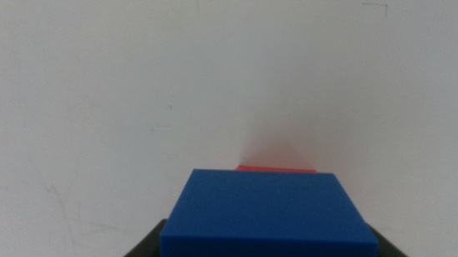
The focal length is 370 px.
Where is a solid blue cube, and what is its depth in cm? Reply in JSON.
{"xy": [267, 237], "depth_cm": 9.1}
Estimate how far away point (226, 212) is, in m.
0.105
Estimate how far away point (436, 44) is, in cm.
22.1
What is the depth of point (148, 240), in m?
0.103
